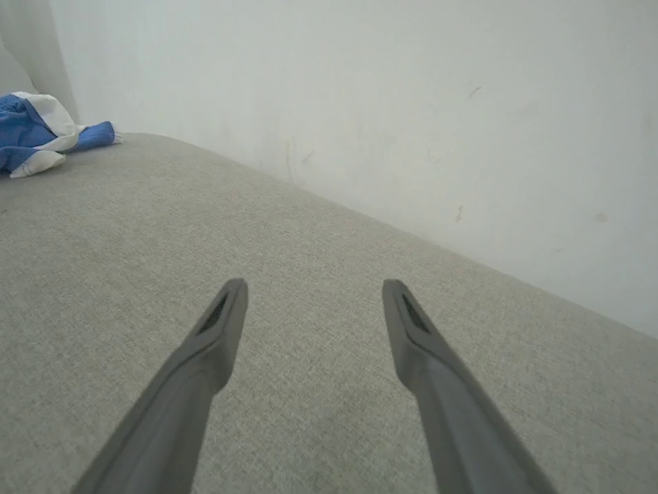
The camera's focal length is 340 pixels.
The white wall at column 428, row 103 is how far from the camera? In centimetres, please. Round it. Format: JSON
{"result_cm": 38}
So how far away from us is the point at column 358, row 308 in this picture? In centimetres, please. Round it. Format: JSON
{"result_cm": 21}
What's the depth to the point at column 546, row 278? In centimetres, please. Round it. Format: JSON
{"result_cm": 37}
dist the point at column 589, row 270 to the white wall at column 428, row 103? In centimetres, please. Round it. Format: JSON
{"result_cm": 24}
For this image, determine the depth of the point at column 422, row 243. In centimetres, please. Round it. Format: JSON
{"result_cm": 31}
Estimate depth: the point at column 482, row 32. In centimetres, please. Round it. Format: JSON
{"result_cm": 33}
